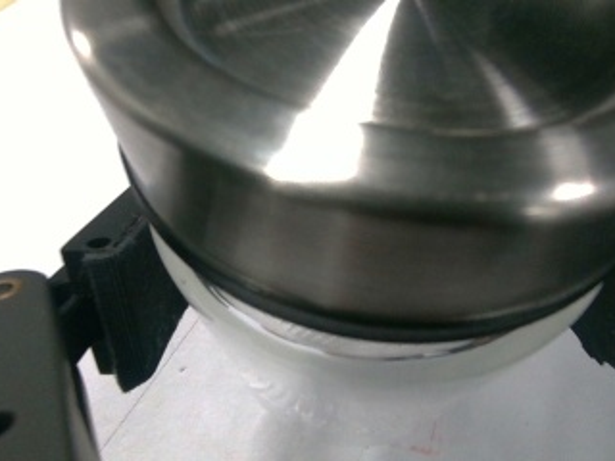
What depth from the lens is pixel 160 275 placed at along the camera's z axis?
88mm

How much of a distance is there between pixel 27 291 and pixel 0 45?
0.349 m

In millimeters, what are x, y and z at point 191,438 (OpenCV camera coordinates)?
(-47, 85, 172)

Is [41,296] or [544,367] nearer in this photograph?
[41,296]

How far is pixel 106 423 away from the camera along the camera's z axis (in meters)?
0.177

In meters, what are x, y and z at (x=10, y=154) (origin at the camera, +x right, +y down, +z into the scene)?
(-0.180, -0.046, 0.265)

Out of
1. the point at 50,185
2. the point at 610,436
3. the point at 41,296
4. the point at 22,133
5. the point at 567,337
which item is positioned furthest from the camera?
the point at 22,133

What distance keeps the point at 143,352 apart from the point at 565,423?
6.78 inches

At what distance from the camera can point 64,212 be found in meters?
0.238

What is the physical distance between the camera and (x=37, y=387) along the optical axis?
0.055 metres

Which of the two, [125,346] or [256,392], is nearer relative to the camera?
[125,346]

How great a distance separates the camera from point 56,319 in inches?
2.61

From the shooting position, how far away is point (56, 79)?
30.2 cm

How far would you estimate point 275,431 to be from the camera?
0.172 m

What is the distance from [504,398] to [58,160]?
0.899ft

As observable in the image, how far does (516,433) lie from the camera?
6.50 inches

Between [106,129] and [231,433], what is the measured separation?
0.659 ft

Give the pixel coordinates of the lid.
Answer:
[391, 145]
